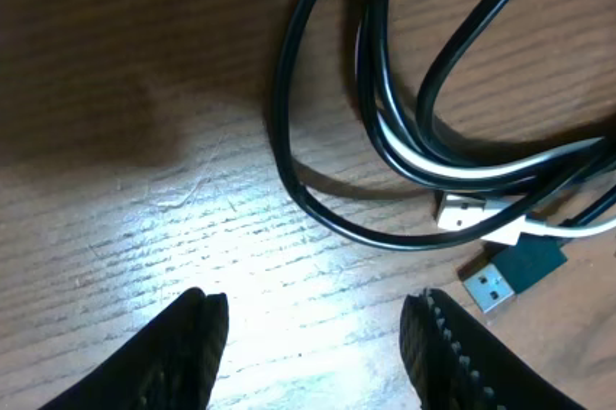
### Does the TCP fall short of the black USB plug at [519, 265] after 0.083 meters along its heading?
no

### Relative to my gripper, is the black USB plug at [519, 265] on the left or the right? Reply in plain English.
The black USB plug at [519, 265]? right.

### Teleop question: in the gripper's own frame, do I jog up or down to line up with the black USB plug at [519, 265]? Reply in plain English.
You'd move down.

